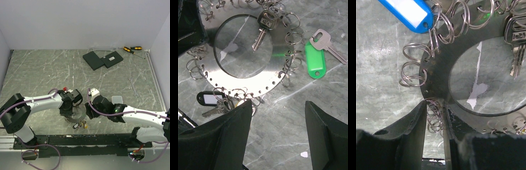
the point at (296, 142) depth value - 20 cm
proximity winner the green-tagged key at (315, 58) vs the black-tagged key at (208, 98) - the green-tagged key
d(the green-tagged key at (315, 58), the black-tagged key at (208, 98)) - 16 cm
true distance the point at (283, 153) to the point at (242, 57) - 14 cm
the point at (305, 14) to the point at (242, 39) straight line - 9 cm
